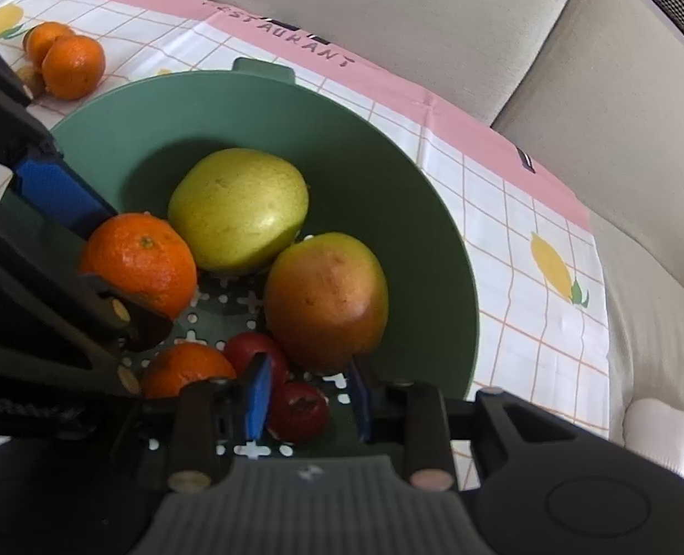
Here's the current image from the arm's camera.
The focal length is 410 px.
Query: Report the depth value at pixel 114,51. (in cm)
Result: Somewhere near 26.5 centimetres.
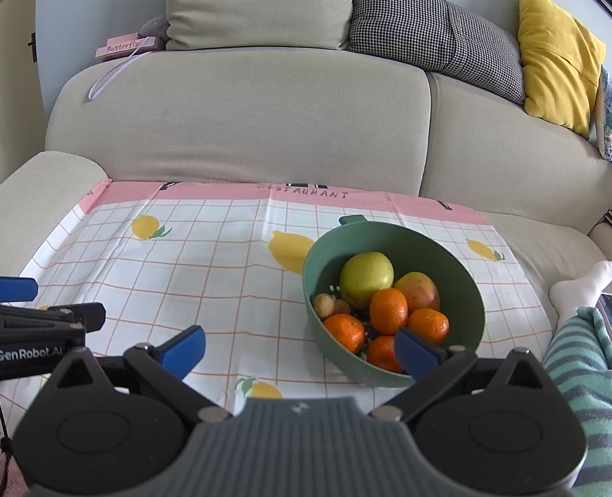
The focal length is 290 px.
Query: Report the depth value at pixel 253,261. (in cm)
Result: Somewhere near 39.3 centimetres.
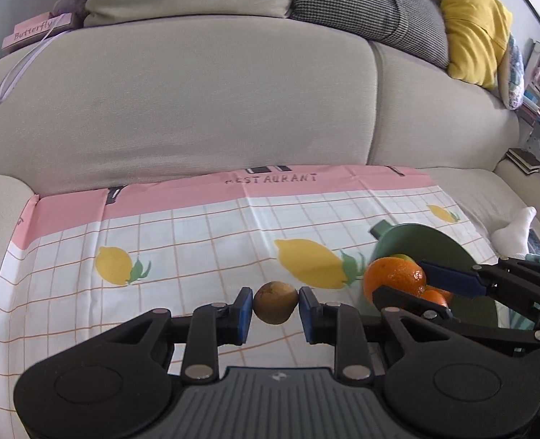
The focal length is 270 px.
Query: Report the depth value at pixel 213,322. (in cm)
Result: Somewhere near 8.9 centimetres.
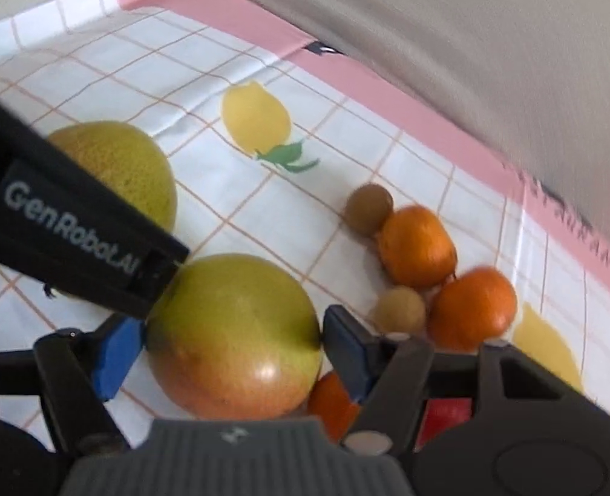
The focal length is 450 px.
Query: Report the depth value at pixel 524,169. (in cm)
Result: Somewhere near 42.7 centimetres.
